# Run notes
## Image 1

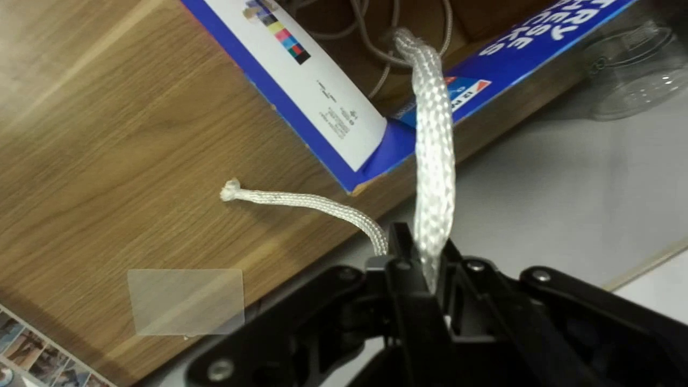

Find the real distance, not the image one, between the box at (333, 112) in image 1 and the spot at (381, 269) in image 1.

Around 110mm, point to point.

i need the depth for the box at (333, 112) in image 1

Around 215mm.

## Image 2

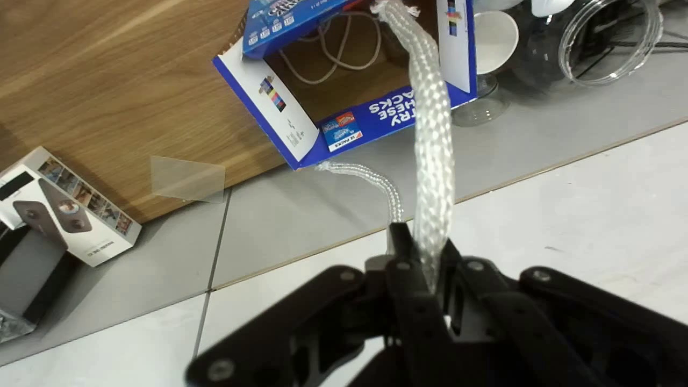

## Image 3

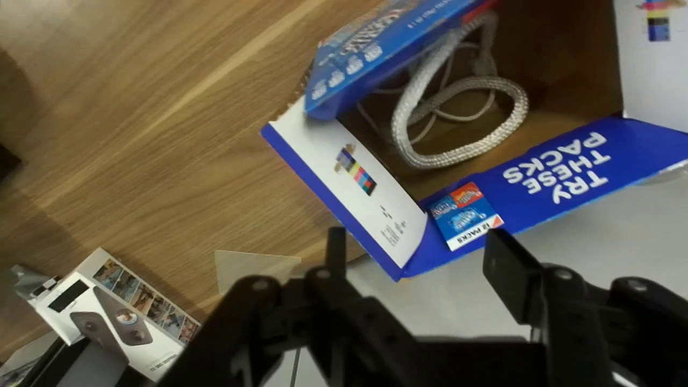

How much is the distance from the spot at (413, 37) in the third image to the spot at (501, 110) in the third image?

I'd say 286mm.

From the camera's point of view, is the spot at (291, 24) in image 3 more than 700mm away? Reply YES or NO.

NO.

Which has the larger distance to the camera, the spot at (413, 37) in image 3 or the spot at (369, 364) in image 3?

The spot at (413, 37) in image 3, I'd say.

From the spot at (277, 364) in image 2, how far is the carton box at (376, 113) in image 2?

Roughly 446mm.

